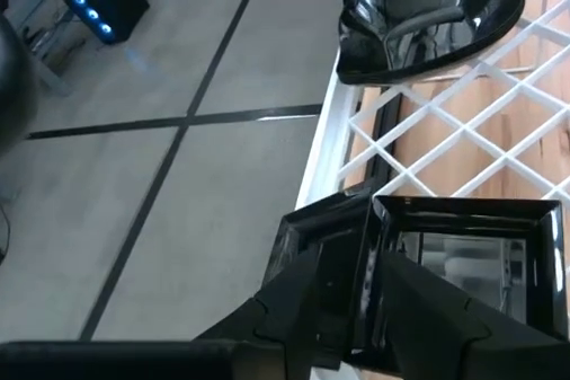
how far do the fingers have to go forward to get to the square dish at pixel (x=473, y=265)
(in inches) -> roughly 0.5 inches
How much do the fingers need to go left or right to get in line with the square dish at pixel (x=473, y=265) (inches)? -> right 1.7 inches
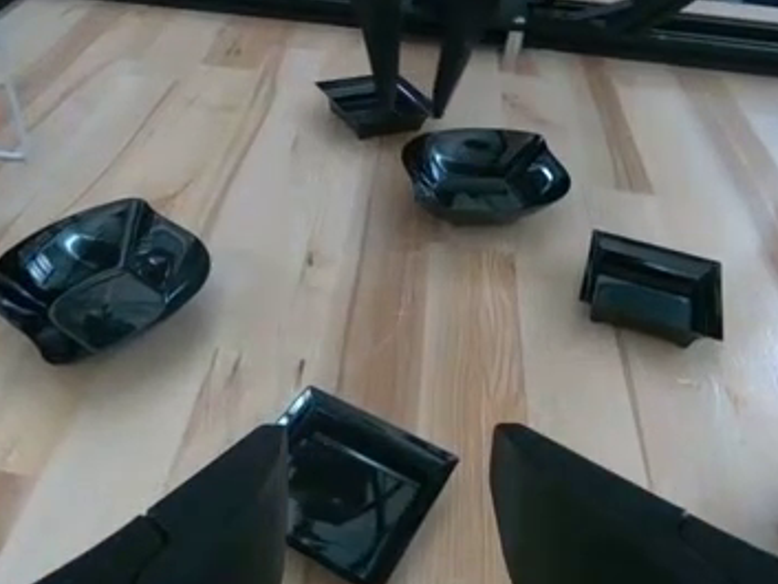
how far do the fingers have to go forward to get to the square plate at pixel (x=364, y=485)
(in inches) -> roughly 4.7 inches
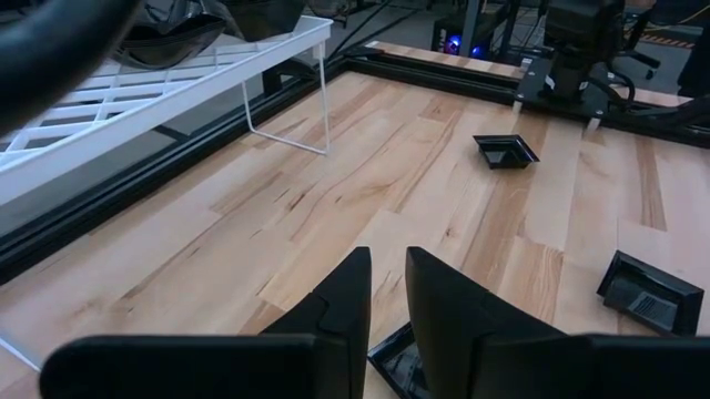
how far do the fingers have to go forward to get to the plate at pixel (x=397, y=360)
(in inches) -> roughly 3.8 inches
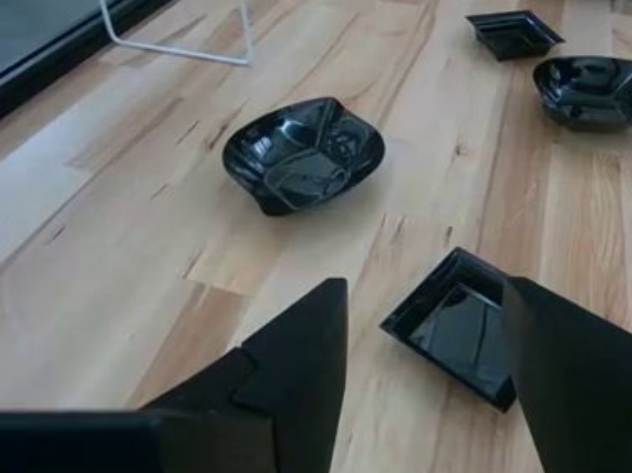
how far do the fingers have to go forward to get to the square plate at pixel (x=460, y=317)
(in inches) -> roughly 4.8 inches
